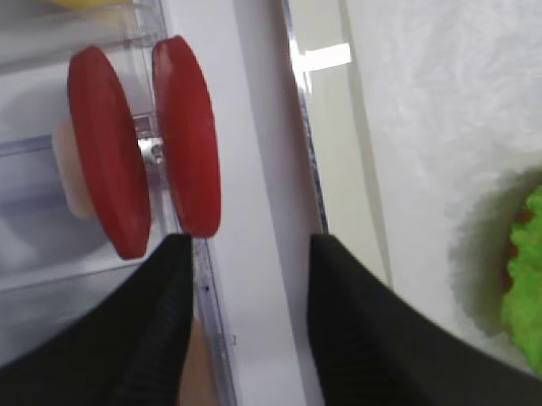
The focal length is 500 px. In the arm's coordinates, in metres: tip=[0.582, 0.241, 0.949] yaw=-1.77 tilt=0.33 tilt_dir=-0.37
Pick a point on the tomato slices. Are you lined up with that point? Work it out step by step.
Tomato slices: pixel (112, 152)
Going straight down, the gripper lands at: (234, 197)
Error right in the picture: about -0.047 m
Error up in the picture: about 0.026 m
Picture right, in the arm's axes = (cos(yaw), sin(yaw)) = (cos(-1.77), sin(-1.77)) = (-0.198, -0.980)
Picture up, in the arm's axes = (-sin(yaw), cos(yaw)) = (0.980, -0.198)
Move = error right * picture right + error up * picture up = -0.047 * (-0.198, -0.980) + 0.026 * (0.980, -0.198) = (0.035, 0.041) m
New position = tip + move = (0.582, 0.241) + (0.035, 0.041) = (0.617, 0.282) m
Length of the move = sqrt(0.035^2 + 0.041^2) = 0.054 m
Lined up (within 0.02 m)? 0.054 >= 0.02, so no
